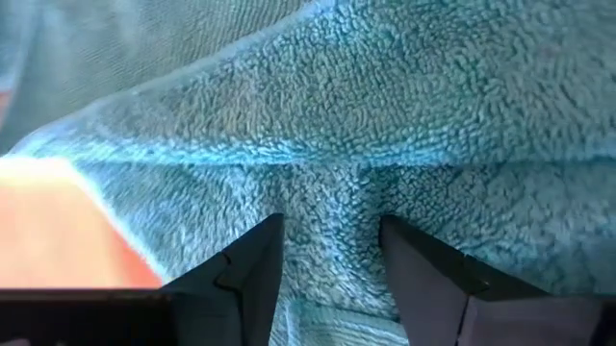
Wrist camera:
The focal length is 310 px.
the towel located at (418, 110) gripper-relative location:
2.2 cm to the right, 4.2 cm up, 0.2 cm back
